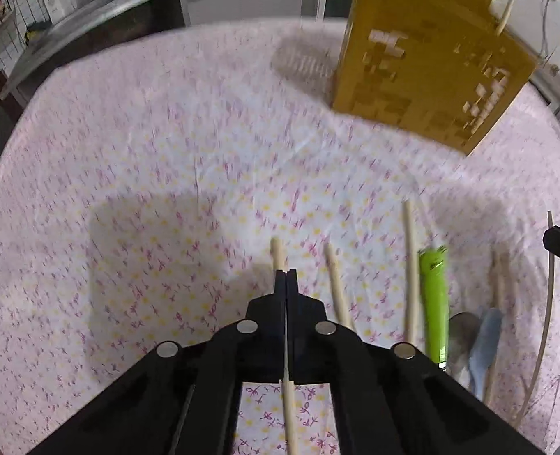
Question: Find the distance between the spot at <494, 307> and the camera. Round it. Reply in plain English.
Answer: About 6 in from the camera.

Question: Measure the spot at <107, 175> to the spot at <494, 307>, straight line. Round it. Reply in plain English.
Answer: Around 13 in, point to point.

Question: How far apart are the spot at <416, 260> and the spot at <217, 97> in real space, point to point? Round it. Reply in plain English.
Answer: My estimate is 8 in.

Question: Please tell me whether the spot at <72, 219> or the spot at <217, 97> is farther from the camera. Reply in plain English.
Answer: The farther one is the spot at <217, 97>.

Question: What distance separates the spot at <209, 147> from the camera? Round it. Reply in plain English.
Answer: It's roughly 7 in from the lens.

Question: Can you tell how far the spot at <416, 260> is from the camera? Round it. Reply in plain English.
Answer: I'd estimate 6 in.

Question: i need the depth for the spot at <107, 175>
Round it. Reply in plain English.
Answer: Around 7 in.

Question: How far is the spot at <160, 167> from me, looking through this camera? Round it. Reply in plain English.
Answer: That's 7 in.

